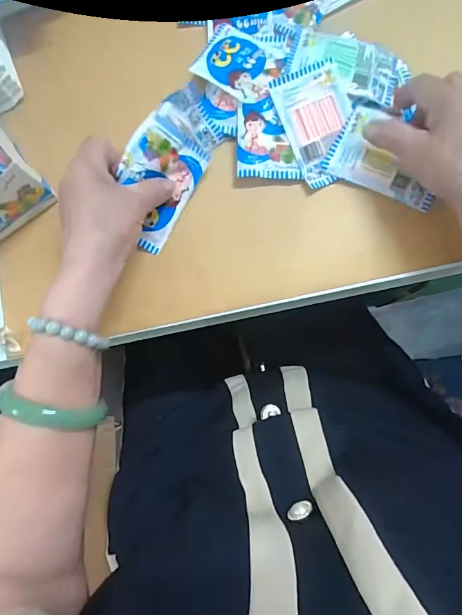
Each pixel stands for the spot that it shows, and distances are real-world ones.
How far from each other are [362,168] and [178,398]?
13.30 inches

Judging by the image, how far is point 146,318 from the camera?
0.370m

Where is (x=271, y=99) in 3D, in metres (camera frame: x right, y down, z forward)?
(0.037, -0.189, 0.363)

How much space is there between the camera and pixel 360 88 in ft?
1.200

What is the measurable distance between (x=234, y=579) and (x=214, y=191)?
0.301m

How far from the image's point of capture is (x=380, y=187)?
36.1 centimetres

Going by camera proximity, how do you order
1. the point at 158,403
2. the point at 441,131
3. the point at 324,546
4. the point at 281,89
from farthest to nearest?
1. the point at 158,403
2. the point at 281,89
3. the point at 441,131
4. the point at 324,546

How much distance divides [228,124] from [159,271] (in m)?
0.152

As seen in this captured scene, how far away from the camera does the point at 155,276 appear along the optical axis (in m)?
0.372

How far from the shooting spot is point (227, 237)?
0.375 meters

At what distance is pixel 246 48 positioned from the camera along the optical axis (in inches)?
14.81

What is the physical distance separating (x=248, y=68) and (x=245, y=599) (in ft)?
1.328

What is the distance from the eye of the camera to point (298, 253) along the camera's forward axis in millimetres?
367

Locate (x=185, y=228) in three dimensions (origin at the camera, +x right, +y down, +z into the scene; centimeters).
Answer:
(-4.3, -7.4, 37.4)

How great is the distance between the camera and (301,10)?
392mm

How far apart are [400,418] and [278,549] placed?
20.2 cm

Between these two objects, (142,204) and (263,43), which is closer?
(142,204)

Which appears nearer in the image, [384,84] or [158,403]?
[384,84]

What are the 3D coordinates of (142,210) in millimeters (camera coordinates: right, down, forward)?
(-70, -78, 319)

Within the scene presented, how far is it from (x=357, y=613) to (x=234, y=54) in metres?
0.426

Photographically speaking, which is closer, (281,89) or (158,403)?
(281,89)

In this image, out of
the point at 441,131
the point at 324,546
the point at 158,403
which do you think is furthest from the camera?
the point at 158,403

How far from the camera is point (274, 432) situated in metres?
0.333
